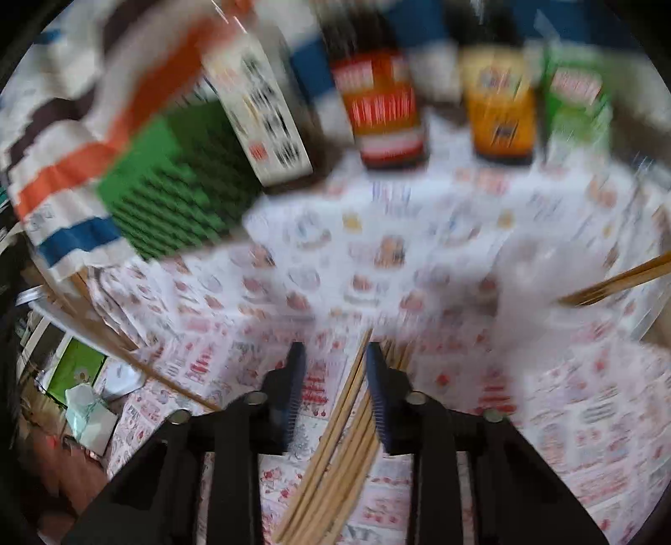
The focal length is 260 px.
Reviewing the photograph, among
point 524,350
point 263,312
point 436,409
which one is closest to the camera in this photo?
point 436,409

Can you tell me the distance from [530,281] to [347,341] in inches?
7.77

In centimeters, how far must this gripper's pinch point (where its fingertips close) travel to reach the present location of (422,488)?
8.9

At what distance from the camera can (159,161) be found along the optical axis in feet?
0.541

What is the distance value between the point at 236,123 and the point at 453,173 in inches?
7.66

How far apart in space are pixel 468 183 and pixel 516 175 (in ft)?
0.154

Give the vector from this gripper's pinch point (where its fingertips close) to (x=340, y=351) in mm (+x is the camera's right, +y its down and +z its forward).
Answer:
(4, 37, 142)

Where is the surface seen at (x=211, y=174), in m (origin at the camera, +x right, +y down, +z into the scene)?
(-0.109, -0.096, 0.195)

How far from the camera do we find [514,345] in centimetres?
19.3

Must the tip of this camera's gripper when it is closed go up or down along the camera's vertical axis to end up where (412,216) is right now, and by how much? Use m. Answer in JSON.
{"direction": "up", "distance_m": 0.090}

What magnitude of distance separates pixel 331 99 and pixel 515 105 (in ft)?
0.520

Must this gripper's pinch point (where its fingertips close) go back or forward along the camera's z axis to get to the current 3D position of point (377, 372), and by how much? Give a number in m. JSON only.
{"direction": "back", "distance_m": 0.033}

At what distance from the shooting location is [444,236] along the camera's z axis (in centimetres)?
20.3

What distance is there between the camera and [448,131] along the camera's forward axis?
0.750 ft

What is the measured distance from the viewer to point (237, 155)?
0.225m

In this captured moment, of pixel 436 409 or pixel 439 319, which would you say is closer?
pixel 436 409

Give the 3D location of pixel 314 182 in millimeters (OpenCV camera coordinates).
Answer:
(-20, -94, 229)

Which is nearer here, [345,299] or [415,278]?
[415,278]

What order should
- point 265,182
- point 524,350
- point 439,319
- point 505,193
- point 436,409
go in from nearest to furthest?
point 436,409
point 505,193
point 524,350
point 265,182
point 439,319

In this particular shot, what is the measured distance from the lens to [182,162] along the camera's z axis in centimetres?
16.7

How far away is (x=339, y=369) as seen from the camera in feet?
0.832

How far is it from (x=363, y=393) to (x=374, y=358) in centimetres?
14.0

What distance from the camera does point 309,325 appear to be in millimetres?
311

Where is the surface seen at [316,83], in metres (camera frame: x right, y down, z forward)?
(-0.017, -0.181, 0.182)

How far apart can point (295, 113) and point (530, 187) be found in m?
0.206

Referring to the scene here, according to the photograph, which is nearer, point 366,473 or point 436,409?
point 436,409

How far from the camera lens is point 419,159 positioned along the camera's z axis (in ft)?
0.641
